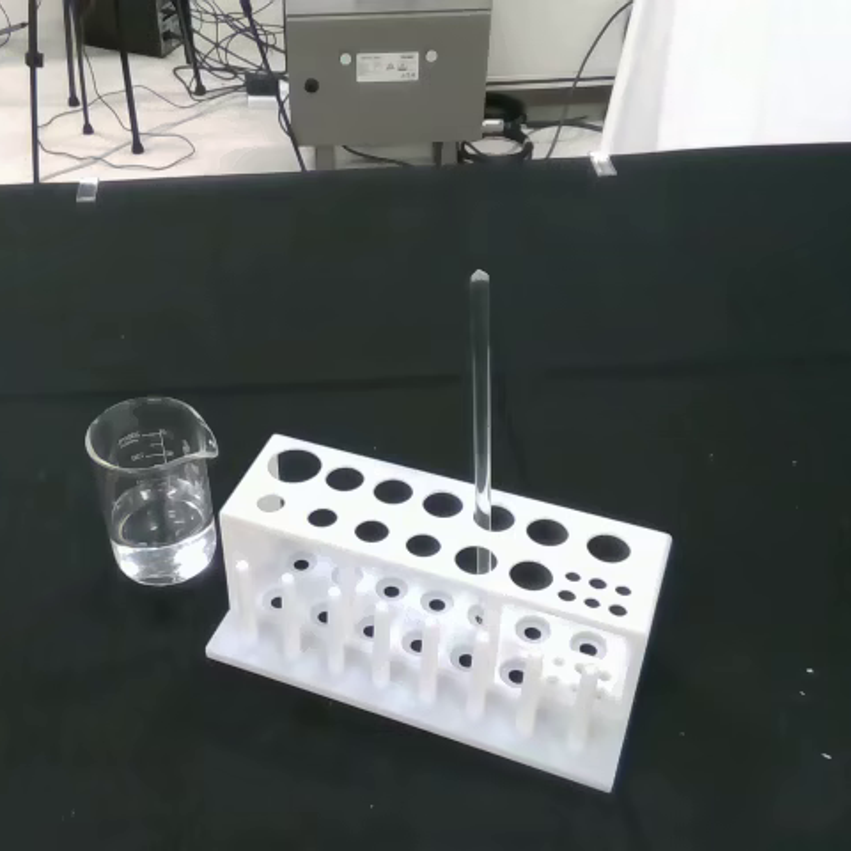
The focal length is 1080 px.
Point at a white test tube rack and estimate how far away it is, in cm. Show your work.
Position in the image: (366, 607)
Endpoints: (225, 557), (641, 663)
Size in the image = sqrt((641 - 225)^2 + (663 - 557)^2) = 429 px
Physical size ≈ 22.6 cm
Distance from the camera = focal length * physical size / size in the image = 1080 * 22.6 / 429 = 56.9 cm
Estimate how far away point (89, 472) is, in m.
0.74
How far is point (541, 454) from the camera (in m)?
0.74
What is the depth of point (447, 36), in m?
2.25
